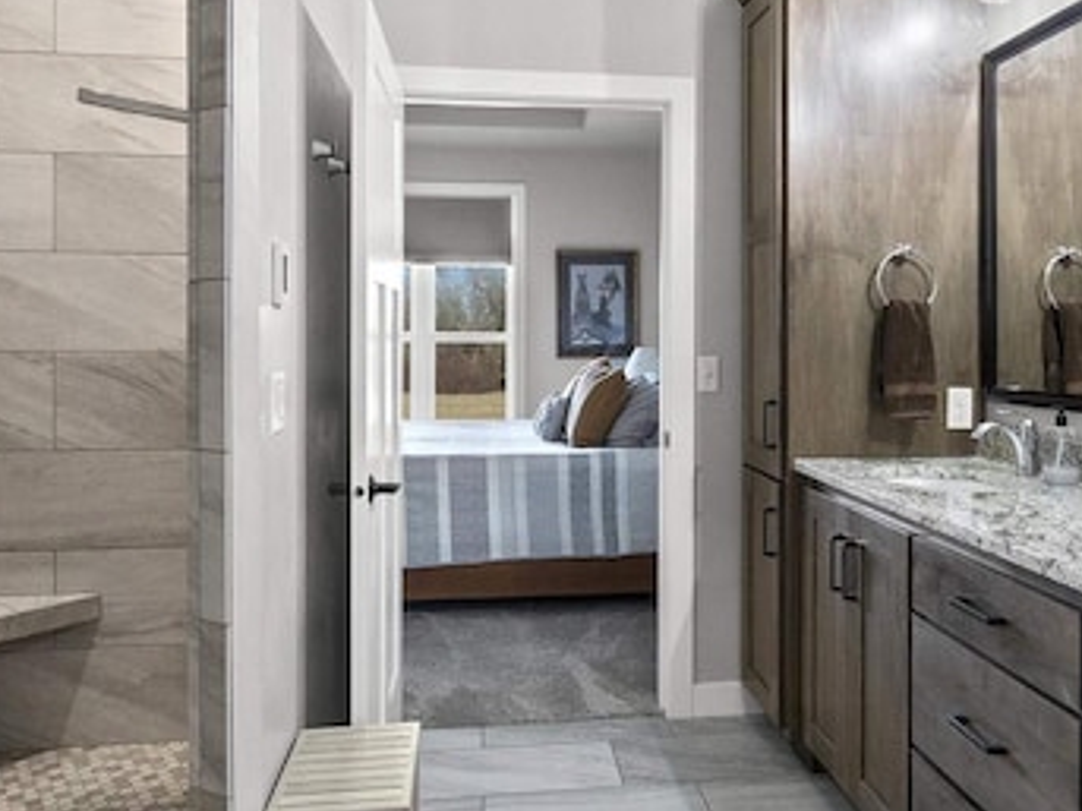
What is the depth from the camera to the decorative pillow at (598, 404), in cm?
461.3
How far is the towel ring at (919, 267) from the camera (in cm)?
287.3
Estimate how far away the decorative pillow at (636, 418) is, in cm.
458.2
